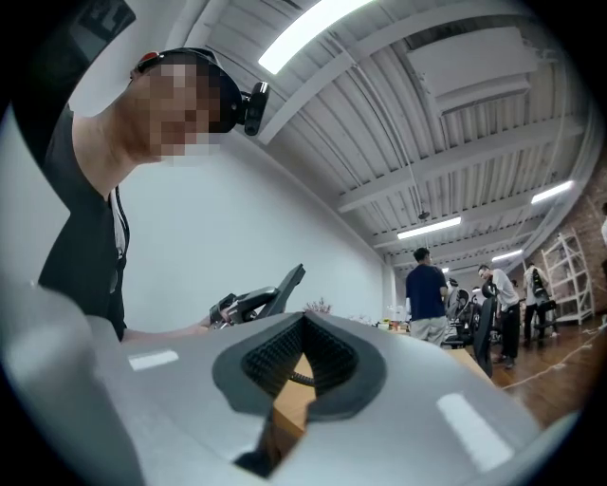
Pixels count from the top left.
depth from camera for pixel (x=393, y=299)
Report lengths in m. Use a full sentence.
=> From the viewpoint of this photo, pixel (x=393, y=299) is 3.702 metres away.
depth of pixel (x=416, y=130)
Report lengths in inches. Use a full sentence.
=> From the viewpoint of this photo, pixel (x=416, y=130) is 51.6 inches away.
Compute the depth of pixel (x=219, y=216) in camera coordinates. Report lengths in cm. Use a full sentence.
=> In this image, the depth of pixel (x=219, y=216) is roughly 123.5 centimetres.
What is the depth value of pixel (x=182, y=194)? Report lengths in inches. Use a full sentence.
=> Along the camera's viewing axis, pixel (x=182, y=194) is 39.9 inches out.
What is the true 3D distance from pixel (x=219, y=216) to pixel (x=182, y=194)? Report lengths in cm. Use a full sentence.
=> The segment joining pixel (x=219, y=216) and pixel (x=182, y=194) has a length of 40.6 centimetres.
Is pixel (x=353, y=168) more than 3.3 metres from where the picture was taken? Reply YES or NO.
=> NO
